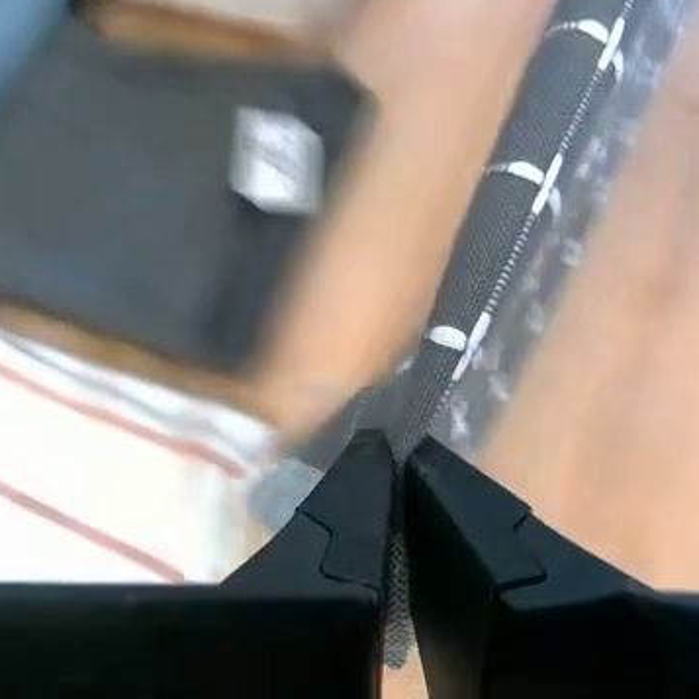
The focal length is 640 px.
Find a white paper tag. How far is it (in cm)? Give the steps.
Pixel: (277, 153)
Edge pixels: (272, 212), (284, 115)
Size in pixels = √((284 - 272)² + (212 - 115)²) = 98 px
Physical size ≈ 6.0 cm
Distance from the camera = focal length · physical size / size in pixels = 640 · 6.0 / 98 = 39.2 cm
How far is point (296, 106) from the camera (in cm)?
37.7
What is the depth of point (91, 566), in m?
0.30
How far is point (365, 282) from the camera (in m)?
0.35
